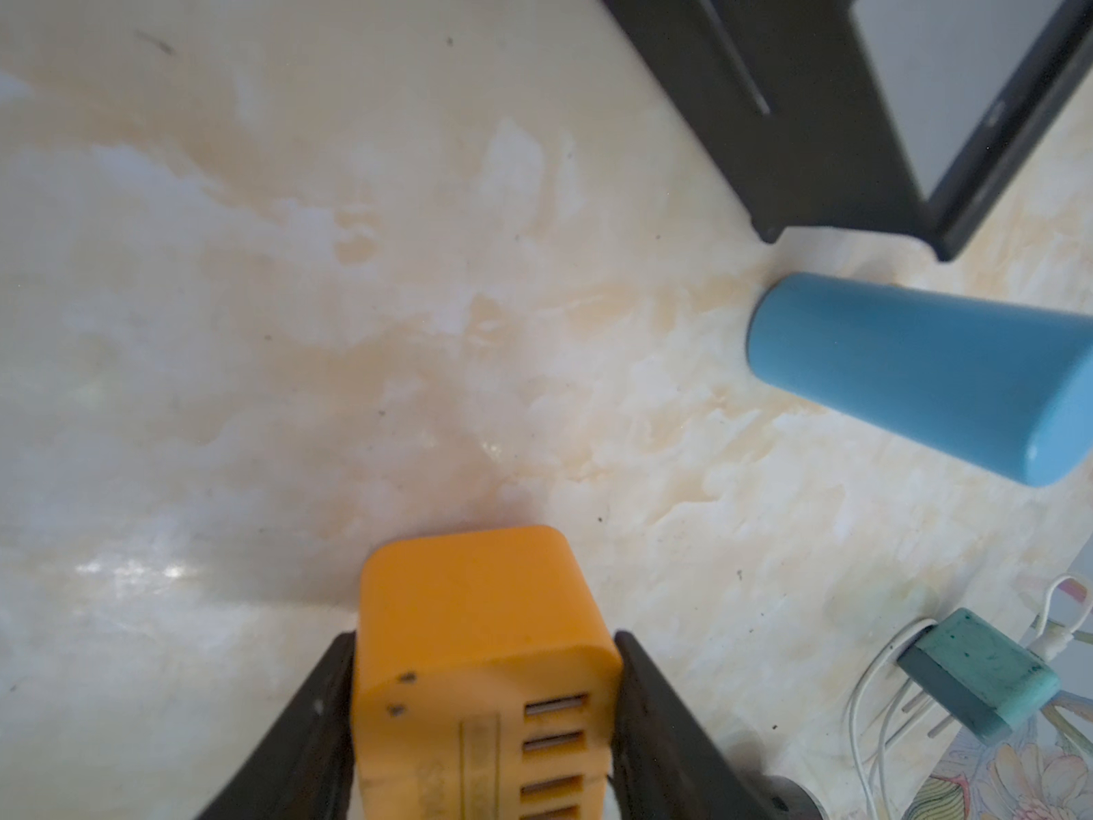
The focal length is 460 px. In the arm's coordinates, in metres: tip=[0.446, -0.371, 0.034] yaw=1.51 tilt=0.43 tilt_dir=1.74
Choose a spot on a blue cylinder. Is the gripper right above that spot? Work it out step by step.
Blue cylinder: pixel (1001, 383)
Spot straight below the gripper: (488, 660)
Error right in the picture ~ 0.084 m
Error up in the picture ~ 0.054 m
Picture right, in the arm's axes = (cos(yaw), sin(yaw)) = (cos(1.51), sin(1.51)) = (0.061, 0.998)
Picture up, in the arm's axes = (-sin(yaw), cos(yaw)) = (-0.998, 0.061)
Move = error right * picture right + error up * picture up = 0.084 * (0.061, 0.998) + 0.054 * (-0.998, 0.061) = (-0.049, 0.087) m
Goal = tip + move = (0.446, -0.371) + (-0.049, 0.087) = (0.397, -0.284) m
Distance to move = sqrt((-0.049)**2 + 0.087**2) = 0.100 m
Lined up (within 0.02 m)? 0.100 >= 0.02, so no
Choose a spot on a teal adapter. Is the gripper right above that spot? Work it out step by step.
Teal adapter: pixel (969, 667)
Spot straight below the gripper: (488, 660)
Error right in the picture ~ 0.268 m
Error up in the picture ~ -0.127 m
Picture right, in the arm's axes = (cos(yaw), sin(yaw)) = (cos(1.51), sin(1.51)) = (0.061, 0.998)
Picture up, in the arm's axes = (-sin(yaw), cos(yaw)) = (-0.998, 0.061)
Move = error right * picture right + error up * picture up = 0.268 * (0.061, 0.998) + (-0.127) * (-0.998, 0.061) = (0.143, 0.260) m
Goal = tip + move = (0.446, -0.371) + (0.143, 0.260) = (0.589, -0.111) m
Distance to move = sqrt(0.143**2 + 0.260**2) = 0.297 m
Lined up (within 0.02 m)? 0.297 >= 0.02, so no
